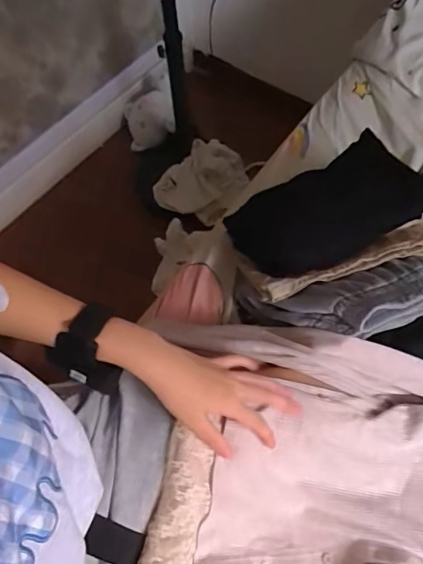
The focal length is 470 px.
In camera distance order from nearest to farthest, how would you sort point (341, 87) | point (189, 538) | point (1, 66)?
1. point (189, 538)
2. point (341, 87)
3. point (1, 66)

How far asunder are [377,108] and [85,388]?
0.679 metres

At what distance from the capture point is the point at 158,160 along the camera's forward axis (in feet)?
4.562

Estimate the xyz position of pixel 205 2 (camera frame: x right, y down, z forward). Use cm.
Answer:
(-1.1, -74.2, 138.3)

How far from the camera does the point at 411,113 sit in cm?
82.5

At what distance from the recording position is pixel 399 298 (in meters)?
0.519

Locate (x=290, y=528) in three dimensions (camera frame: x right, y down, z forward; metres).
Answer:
(0.088, 0.277, 0.496)

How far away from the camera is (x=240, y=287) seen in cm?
63.7

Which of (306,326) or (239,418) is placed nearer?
(239,418)

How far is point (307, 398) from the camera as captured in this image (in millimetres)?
486

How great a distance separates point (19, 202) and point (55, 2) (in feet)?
1.613

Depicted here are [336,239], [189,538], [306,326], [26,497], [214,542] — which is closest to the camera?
[26,497]

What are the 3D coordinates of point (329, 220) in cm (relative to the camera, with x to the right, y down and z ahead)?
(16.1, -8.0, 64.7)

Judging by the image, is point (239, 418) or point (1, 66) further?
point (1, 66)

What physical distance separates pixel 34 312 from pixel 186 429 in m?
0.172

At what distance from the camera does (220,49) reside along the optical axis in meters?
1.575

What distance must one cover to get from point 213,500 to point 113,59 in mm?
1166

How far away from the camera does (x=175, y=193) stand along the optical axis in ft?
4.151

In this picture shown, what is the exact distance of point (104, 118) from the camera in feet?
4.676

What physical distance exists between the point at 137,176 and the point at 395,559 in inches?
46.75

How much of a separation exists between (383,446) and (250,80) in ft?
4.153

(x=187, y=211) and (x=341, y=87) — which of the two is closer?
(x=341, y=87)

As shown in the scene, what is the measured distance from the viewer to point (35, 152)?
51.87 inches
